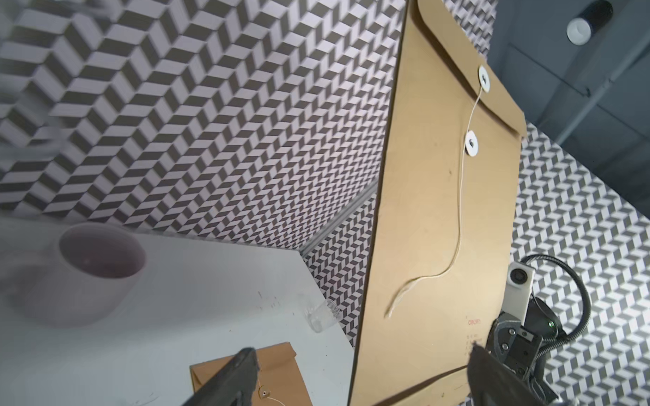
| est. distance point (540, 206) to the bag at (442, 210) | 75 cm. |
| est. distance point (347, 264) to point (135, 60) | 76 cm. |
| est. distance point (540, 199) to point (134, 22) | 99 cm. |
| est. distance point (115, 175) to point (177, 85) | 19 cm. |
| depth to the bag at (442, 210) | 18 cm. |
